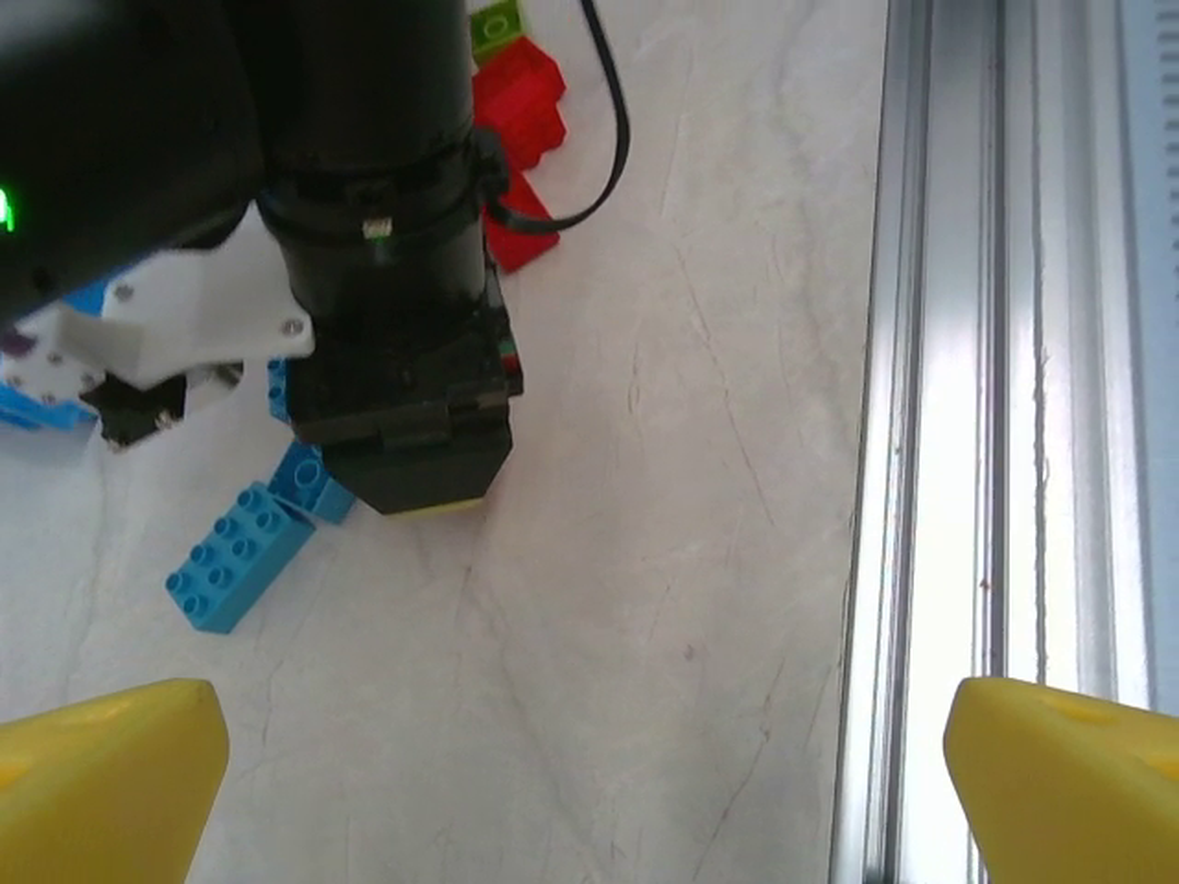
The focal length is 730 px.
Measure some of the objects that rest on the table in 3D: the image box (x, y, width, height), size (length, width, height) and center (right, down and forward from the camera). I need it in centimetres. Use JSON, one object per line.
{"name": "blue toy brick", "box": [166, 483, 149, 151], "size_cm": [6.4, 3.3, 2.4], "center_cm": [-15.6, 5.3, 32.4]}

